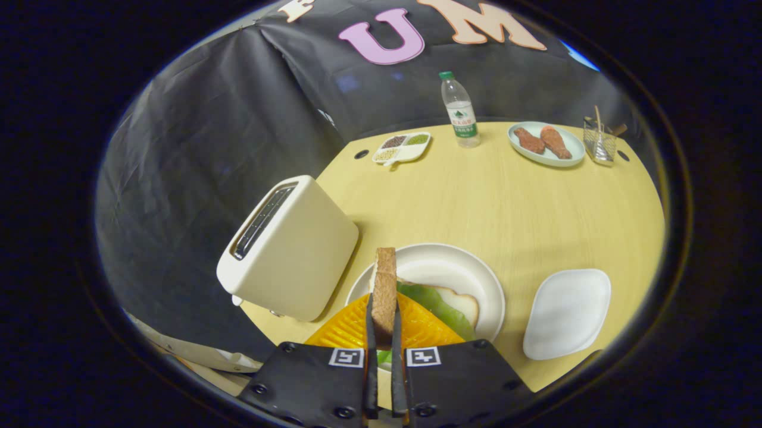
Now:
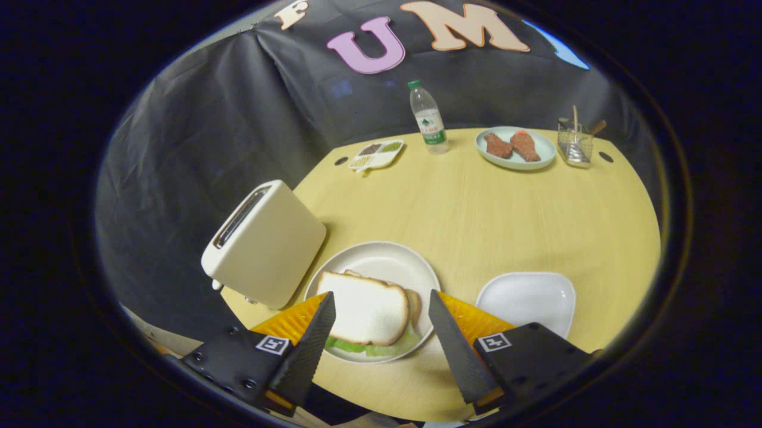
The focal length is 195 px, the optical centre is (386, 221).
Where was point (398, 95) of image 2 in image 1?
[418, 87]
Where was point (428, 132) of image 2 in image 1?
[461, 125]
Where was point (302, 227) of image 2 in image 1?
[335, 227]
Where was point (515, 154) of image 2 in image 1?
[547, 150]
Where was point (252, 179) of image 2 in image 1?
[264, 176]
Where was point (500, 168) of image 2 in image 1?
[535, 164]
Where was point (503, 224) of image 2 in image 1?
[548, 222]
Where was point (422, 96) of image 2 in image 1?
[455, 87]
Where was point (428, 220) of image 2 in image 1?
[474, 217]
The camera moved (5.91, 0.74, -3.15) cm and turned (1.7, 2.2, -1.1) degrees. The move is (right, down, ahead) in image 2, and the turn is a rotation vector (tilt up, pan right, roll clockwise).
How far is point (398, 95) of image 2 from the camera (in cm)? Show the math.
Match in image 1: (418, 87)
Lens distortion: too large to triangulate
Depth: about 56.9 cm
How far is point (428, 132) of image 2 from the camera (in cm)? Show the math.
Match in image 1: (461, 125)
Lens distortion: too large to triangulate
Depth: about 42.5 cm
